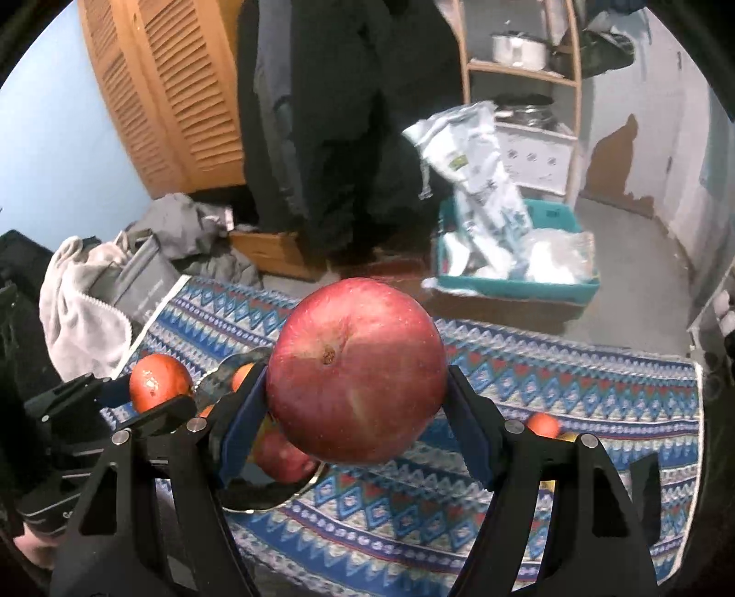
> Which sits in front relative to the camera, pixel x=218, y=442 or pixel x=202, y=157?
pixel x=218, y=442
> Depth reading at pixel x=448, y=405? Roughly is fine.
0.10 m
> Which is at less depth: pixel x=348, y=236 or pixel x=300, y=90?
pixel x=300, y=90
